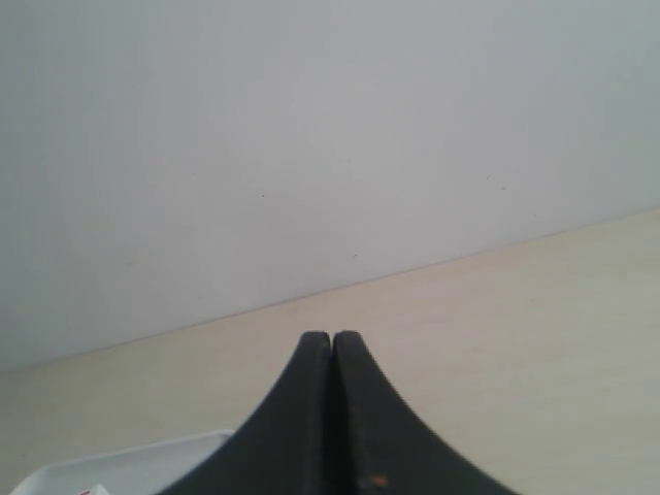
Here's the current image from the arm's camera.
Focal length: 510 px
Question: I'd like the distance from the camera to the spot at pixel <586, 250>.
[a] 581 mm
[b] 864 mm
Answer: [a]

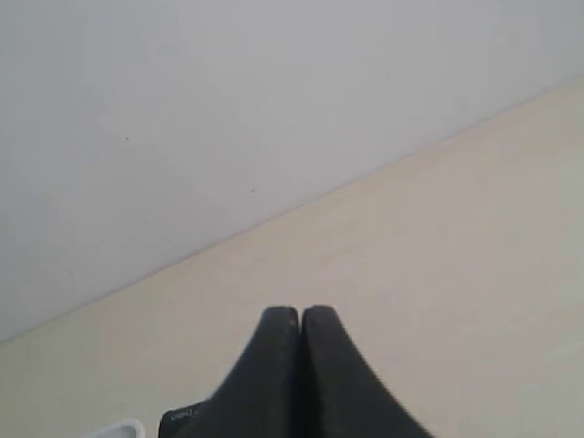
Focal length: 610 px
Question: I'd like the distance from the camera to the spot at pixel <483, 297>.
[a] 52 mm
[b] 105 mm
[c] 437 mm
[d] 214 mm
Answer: [c]

